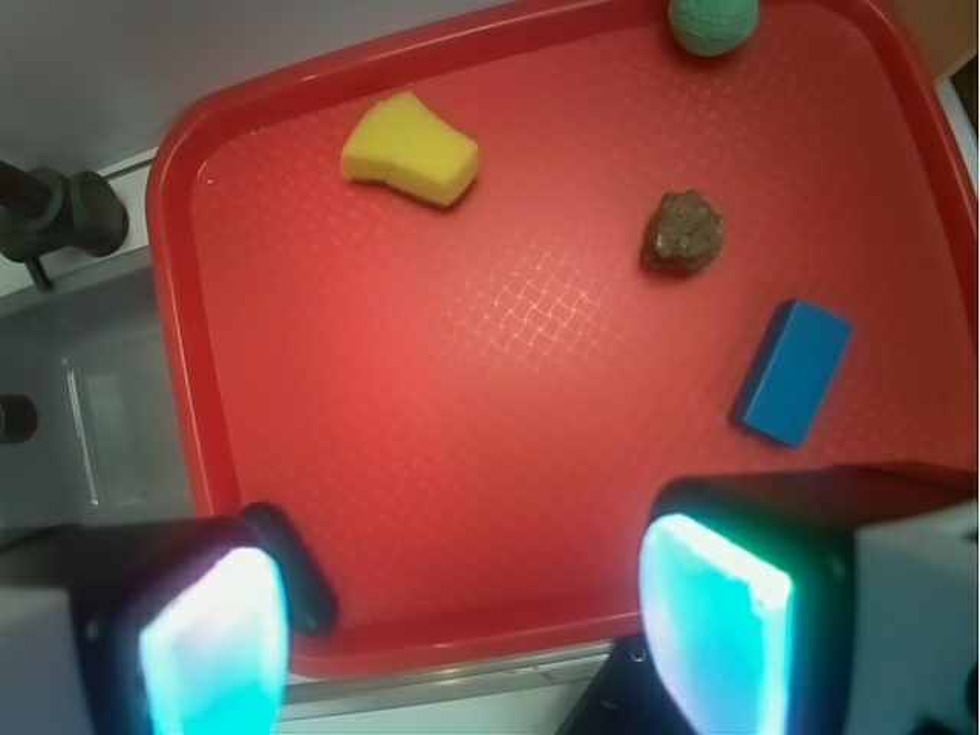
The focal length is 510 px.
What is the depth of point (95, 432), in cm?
26.7
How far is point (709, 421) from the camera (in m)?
0.235
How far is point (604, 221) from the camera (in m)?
0.242
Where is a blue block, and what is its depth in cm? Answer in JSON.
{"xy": [793, 372], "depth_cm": 21.8}
